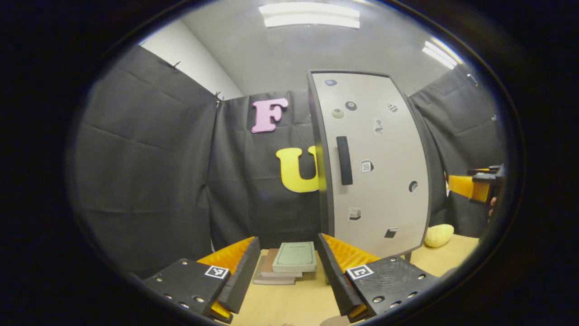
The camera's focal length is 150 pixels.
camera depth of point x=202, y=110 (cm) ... 102.4
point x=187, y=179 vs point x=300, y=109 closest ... point x=187, y=179
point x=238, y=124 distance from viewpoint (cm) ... 114.0
